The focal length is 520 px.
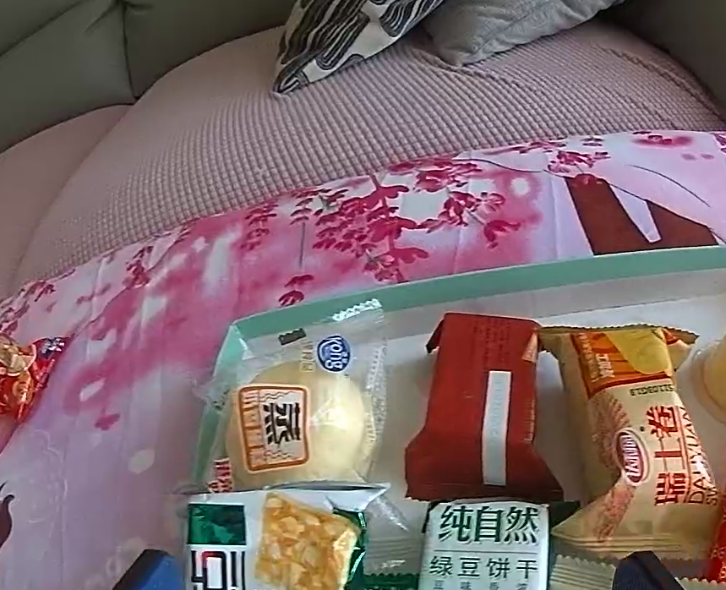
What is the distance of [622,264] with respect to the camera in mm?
218

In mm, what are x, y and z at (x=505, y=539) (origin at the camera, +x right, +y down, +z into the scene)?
(45, 75, 144)

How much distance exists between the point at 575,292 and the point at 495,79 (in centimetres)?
26.8

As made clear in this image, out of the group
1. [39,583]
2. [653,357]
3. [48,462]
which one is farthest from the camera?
[48,462]

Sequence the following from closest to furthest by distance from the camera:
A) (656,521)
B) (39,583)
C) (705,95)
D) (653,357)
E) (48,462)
(656,521), (653,357), (39,583), (48,462), (705,95)

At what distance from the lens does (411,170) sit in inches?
13.91

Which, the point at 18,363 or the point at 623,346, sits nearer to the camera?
the point at 623,346

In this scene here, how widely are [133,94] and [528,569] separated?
1019mm

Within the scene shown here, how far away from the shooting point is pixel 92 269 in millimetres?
382

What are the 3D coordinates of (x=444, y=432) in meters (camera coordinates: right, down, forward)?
(0.029, 0.049, 0.179)

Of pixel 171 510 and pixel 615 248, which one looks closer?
pixel 171 510

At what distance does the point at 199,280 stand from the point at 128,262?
0.09m

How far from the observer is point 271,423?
0.17 m

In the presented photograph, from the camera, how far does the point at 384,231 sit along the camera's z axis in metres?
0.31

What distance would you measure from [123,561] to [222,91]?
0.51 meters

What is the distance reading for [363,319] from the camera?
8.32 inches

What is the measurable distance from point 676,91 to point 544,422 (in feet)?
1.23

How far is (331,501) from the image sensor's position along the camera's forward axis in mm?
137

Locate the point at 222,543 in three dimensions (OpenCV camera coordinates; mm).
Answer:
(-41, 69, 132)

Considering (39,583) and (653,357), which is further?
(39,583)

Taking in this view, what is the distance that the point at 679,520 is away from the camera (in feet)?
0.43

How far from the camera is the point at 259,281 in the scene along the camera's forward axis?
12.09 inches

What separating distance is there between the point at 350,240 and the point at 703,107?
1.147 ft
